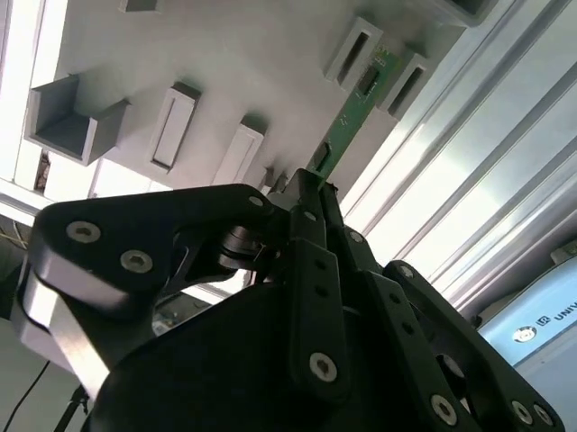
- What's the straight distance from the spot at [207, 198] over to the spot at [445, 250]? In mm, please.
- 243 mm
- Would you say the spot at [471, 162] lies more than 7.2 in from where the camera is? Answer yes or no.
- yes
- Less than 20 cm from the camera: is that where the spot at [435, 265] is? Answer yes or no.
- no
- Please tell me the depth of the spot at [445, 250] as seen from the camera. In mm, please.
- 291 mm
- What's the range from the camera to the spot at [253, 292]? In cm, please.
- 8.4 cm
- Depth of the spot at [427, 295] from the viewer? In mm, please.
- 113 mm
